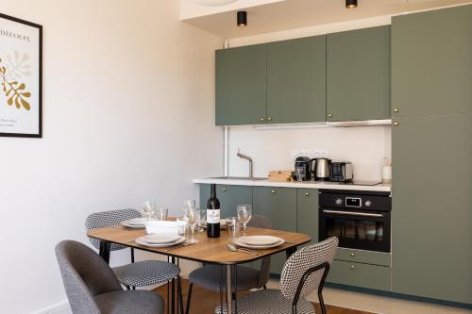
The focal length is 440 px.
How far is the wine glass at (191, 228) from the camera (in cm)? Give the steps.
Edge pixels: (192, 208), (193, 243)
True span ≈ 18.6 cm
Span in pixels = √((193 − 192)² + (243 − 208)²) = 35 px
Depth = focal length × true span ÷ span in pixels = 440 × 18.6 ÷ 35 = 233.8 cm
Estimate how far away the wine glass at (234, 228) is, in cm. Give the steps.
Edge pixels: (232, 216), (235, 238)
True span ≈ 11.0 cm
Span in pixels = √((235 − 232)² + (238 − 216)²) = 22 px
Depth = focal length × true span ÷ span in pixels = 440 × 11.0 ÷ 22 = 220.0 cm
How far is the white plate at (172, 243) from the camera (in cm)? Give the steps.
Edge pixels: (135, 242), (184, 241)
True span ≈ 22.8 cm
Span in pixels = √((184 − 135)² + (242 − 241)²) = 49 px
Depth = focal length × true span ÷ span in pixels = 440 × 22.8 ÷ 49 = 204.7 cm
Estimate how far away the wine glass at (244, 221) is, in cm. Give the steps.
Edge pixels: (244, 204), (244, 235)
True span ≈ 16.1 cm
Span in pixels = 235 − 204 = 31 px
Depth = focal length × true span ÷ span in pixels = 440 × 16.1 ÷ 31 = 228.5 cm
